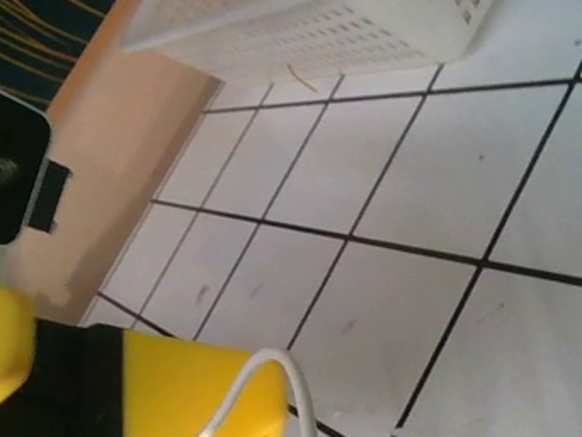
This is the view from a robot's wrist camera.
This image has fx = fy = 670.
Operator: How far is the spot at pixel (x=198, y=46) from me, looking through this camera, in mm?
Robot: 503
Operator: Along the viewing direction, how far away is the spot at pixel (x=290, y=184), in mm?
Robot: 468
Operator: Going by depth from the camera, is the spot at pixel (x=526, y=366) the nearer one relative to the spot at pixel (x=138, y=276)? Write 1 for yes and 0 for no.
Robot: 1
